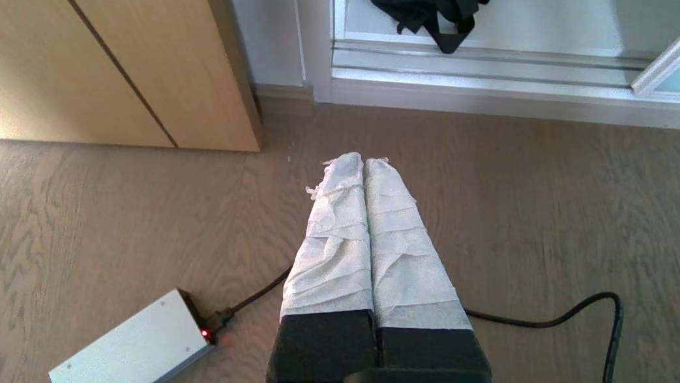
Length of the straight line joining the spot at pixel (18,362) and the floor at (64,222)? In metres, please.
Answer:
Around 0.233 meters.
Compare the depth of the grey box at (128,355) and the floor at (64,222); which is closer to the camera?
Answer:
The grey box.
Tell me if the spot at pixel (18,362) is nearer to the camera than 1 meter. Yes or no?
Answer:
Yes.
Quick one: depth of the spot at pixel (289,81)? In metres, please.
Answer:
Around 0.754 meters.
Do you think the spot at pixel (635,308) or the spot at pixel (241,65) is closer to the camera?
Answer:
The spot at pixel (241,65).
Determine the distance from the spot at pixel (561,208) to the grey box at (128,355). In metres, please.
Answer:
Around 0.741 meters.
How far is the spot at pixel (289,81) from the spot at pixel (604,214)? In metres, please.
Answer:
Around 0.599 meters.
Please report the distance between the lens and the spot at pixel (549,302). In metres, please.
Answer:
Around 0.692 meters.
